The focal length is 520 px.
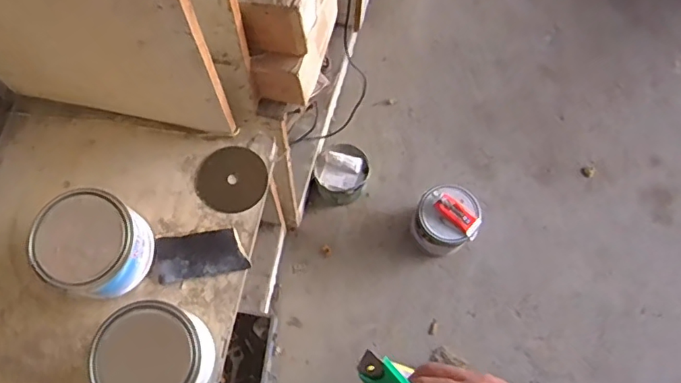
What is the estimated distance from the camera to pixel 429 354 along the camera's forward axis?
4.534 feet

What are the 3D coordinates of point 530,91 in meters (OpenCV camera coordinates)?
(0.560, -0.296, 1.572)

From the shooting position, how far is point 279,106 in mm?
818

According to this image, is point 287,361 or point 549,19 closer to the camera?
point 287,361

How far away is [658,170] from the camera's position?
4.889 feet

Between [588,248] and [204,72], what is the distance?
1213mm

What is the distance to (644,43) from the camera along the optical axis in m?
1.634

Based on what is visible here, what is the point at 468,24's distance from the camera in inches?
66.10

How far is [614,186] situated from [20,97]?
1.443 m

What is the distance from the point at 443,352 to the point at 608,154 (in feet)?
2.413

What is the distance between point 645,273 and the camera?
140.5cm

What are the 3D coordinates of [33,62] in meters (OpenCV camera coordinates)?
(-0.417, -0.174, 0.690)

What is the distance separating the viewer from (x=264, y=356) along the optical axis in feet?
3.878

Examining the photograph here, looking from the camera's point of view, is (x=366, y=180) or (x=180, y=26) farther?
(x=366, y=180)

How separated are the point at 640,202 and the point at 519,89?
1.489 feet

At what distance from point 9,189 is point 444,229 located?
36.69 inches

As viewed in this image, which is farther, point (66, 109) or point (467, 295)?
point (467, 295)

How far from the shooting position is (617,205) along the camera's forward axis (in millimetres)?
1469

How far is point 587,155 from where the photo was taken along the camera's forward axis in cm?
151.8

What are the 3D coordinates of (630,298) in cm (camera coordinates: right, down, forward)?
(75.4, 27.9, 139.2)

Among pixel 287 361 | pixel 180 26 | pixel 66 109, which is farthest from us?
pixel 287 361

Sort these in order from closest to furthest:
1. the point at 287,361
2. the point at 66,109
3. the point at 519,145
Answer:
the point at 66,109 < the point at 287,361 < the point at 519,145

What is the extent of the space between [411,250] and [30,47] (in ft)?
3.443
